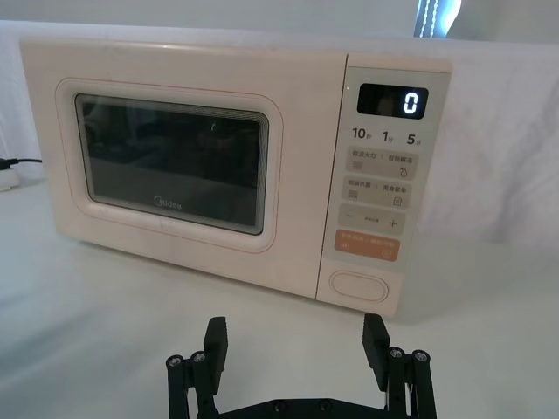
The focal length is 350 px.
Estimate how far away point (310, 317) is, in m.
0.354
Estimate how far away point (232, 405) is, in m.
0.257
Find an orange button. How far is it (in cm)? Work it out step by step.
Location: (350, 242)
Edges: (336, 239), (397, 251)
Apparent size = √((397 - 336)² + (251 - 239)²) = 62 px
Actual size ≈ 5.7 cm
Depth = focal length · actual size / apparent size = 350 · 5.7 / 62 = 32.2 cm
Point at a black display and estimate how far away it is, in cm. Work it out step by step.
Location: (379, 99)
Edges: (358, 98), (426, 104)
Apparent size = √((426 - 358)² + (104 - 98)²) = 68 px
Actual size ≈ 5.3 cm
Depth = focal length · actual size / apparent size = 350 · 5.3 / 68 = 27.3 cm
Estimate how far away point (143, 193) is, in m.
0.391
